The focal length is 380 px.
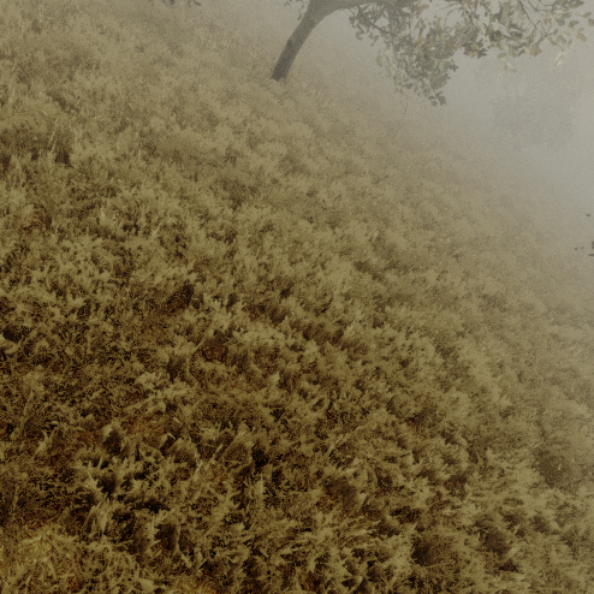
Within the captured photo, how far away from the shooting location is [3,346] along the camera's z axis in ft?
9.54

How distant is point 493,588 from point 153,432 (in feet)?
10.8

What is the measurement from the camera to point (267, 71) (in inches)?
460

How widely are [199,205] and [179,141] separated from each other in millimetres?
1580

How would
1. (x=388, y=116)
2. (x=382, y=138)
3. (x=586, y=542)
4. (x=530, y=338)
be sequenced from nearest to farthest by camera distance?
(x=586, y=542) < (x=530, y=338) < (x=382, y=138) < (x=388, y=116)

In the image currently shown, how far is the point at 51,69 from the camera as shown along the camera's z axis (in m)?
5.65

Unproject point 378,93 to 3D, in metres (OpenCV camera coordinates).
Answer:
(4.19, -10.51, 20.23)

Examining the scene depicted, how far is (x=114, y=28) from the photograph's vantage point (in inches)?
312

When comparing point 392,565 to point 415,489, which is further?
point 415,489

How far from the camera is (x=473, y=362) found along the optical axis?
5705 mm

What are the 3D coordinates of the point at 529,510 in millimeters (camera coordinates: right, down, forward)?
(2490, 2287, 4068)

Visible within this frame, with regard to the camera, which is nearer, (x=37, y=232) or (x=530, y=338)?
(x=37, y=232)

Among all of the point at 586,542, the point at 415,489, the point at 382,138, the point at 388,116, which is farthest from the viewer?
the point at 388,116

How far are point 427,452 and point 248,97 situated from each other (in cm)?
865

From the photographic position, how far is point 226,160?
7.30 metres

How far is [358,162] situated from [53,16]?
7.21 metres

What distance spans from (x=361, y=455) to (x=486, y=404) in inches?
97.9

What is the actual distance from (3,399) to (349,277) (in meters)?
4.36

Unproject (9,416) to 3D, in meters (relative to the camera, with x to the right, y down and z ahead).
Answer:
(-2.02, 0.84, 2.66)

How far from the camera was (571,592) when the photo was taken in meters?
3.57

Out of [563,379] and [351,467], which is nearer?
[351,467]

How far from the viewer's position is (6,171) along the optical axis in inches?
179
